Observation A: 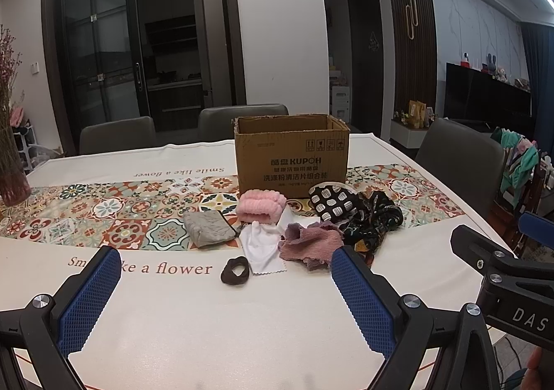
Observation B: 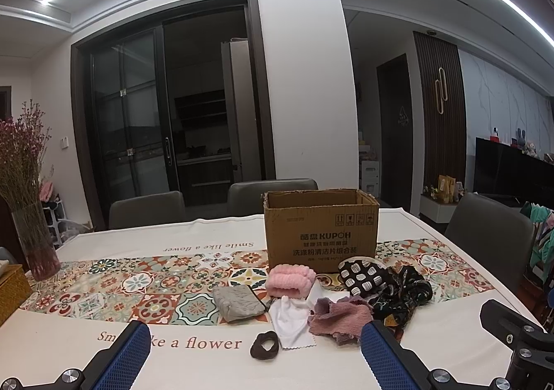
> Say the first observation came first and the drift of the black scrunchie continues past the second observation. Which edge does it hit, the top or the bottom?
the bottom
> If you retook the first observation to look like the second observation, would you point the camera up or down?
up
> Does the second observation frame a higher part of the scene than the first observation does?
yes
